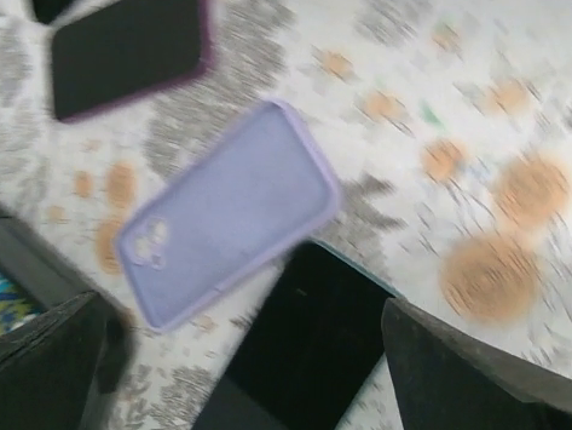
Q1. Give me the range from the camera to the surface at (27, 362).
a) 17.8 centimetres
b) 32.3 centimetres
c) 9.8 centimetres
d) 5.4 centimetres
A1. c) 9.8 centimetres

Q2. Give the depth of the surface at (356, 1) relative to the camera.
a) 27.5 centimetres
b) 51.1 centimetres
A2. a) 27.5 centimetres

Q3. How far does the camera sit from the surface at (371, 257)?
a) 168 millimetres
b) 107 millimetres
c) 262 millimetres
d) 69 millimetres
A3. c) 262 millimetres

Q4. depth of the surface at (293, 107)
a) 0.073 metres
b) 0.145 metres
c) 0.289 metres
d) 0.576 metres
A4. c) 0.289 metres

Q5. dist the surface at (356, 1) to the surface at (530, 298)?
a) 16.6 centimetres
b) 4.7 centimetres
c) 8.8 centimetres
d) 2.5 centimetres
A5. a) 16.6 centimetres

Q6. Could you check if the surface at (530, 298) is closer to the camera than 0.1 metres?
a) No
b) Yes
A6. a) No

